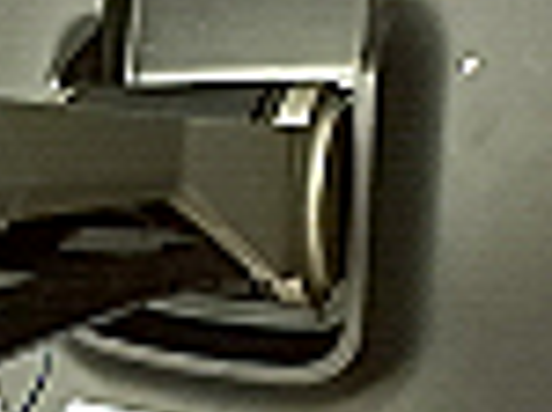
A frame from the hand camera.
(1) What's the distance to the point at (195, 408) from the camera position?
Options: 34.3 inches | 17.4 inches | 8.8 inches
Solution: 17.4 inches
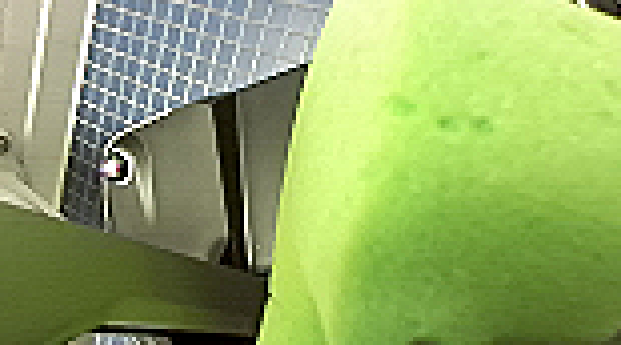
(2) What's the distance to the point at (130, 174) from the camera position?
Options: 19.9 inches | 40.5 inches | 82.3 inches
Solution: 19.9 inches
